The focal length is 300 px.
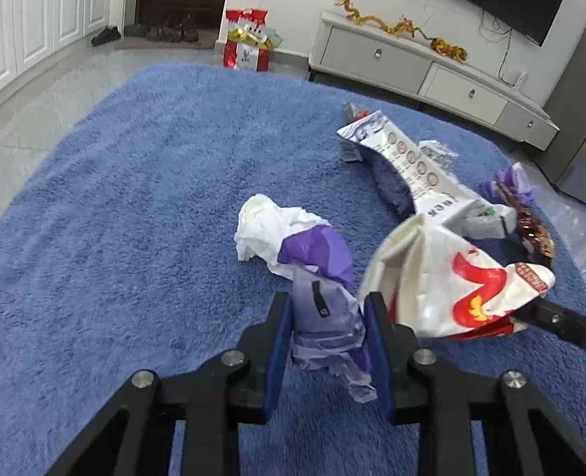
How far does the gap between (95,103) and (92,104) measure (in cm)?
1.6

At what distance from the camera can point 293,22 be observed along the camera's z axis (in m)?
1.435

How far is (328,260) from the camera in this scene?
11.9cm

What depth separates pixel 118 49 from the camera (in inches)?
62.41

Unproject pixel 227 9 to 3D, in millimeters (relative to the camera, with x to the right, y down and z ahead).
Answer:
(-436, -1331, 1392)

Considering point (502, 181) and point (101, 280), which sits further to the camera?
point (502, 181)

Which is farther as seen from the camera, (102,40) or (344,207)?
(102,40)

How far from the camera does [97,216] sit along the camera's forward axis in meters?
0.188

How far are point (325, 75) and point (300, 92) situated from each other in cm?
141.0

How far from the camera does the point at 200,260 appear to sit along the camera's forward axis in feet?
0.612

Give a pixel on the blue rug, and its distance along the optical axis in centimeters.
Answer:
(135, 234), 18.7 centimeters

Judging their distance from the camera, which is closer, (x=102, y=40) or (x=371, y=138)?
(x=371, y=138)

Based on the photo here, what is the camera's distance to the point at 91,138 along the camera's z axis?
0.237 meters

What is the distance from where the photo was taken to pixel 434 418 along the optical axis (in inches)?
2.18

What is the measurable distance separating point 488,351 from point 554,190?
2.224 meters

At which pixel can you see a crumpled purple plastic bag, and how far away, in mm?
(321,283), 115 mm

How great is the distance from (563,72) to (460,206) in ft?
8.202

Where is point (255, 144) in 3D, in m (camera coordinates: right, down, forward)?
(-0.036, -0.086, 0.272)

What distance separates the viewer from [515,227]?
0.687 feet

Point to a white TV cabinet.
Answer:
[432, 70]
